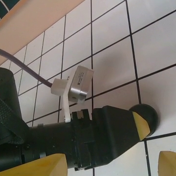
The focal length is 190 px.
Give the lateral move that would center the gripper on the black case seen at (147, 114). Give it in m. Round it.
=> Measured left/right from the fingertips, the black case seen at (147, 114) sits 0.05 m to the right.
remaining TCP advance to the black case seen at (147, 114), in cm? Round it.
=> Only counting the approach direction, the black case seen at (147, 114) is forward of the fingertip plane by 16 cm.
